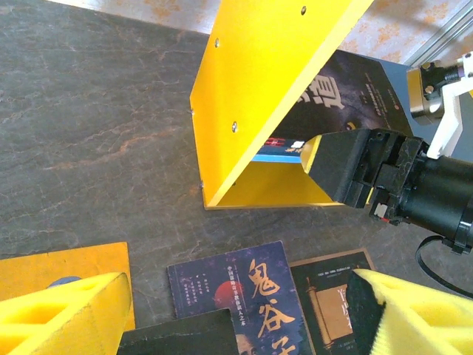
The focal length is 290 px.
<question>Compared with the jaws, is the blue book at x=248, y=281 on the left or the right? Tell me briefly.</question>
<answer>Easy: right.</answer>
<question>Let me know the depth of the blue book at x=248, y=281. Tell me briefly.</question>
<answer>352 mm.</answer>
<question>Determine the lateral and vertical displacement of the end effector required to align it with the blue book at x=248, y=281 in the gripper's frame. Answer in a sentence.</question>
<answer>It's 15 mm right and 194 mm down in the gripper's frame.</answer>
